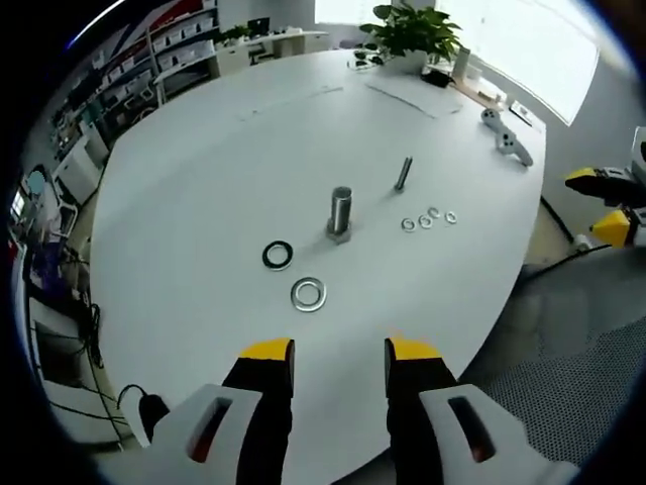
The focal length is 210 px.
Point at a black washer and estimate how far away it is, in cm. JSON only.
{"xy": [275, 267], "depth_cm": 22.4}
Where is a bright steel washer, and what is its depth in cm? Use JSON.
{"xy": [306, 282], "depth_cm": 21.8}
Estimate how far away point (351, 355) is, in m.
0.18
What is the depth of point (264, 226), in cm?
24.8
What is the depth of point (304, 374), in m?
0.17
